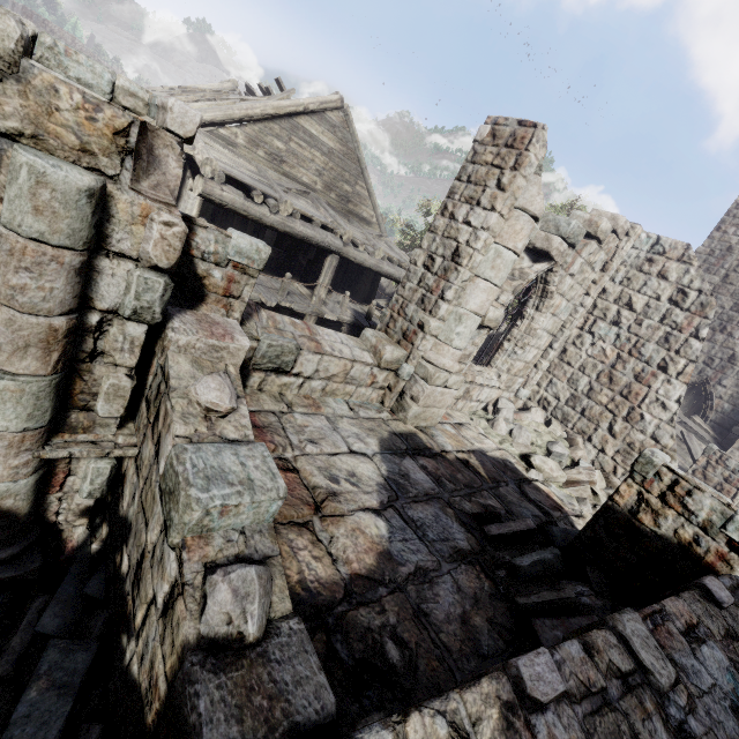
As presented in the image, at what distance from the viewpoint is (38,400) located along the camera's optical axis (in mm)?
2877

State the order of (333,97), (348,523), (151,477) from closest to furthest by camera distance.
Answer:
(151,477) → (348,523) → (333,97)

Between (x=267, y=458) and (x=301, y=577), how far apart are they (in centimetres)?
109

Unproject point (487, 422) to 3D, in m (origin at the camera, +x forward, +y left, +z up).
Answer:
(9.41, -3.02, -1.34)

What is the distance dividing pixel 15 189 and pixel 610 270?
11.3 m

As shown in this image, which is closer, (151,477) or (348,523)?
(151,477)

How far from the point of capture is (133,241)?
2.88 m

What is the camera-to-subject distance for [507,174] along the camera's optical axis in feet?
19.9

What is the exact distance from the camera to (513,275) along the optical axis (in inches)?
328

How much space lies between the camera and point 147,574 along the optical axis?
285 centimetres

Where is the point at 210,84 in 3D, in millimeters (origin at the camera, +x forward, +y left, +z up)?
(17172, 7379, 13228)

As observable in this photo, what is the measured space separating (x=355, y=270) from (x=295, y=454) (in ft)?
47.5

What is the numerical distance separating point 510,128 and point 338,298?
9.34 m

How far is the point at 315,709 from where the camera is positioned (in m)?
2.12

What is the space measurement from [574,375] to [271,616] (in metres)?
9.99

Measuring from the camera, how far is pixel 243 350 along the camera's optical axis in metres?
3.84

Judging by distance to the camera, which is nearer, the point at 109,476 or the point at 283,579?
the point at 283,579

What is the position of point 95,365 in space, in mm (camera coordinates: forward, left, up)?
(3201, 2376, 35)

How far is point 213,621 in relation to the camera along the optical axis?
221cm

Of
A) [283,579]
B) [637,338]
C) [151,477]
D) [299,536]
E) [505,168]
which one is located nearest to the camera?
[283,579]

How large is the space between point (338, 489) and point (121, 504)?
88.7 inches

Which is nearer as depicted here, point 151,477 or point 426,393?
point 151,477

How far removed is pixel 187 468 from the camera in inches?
104
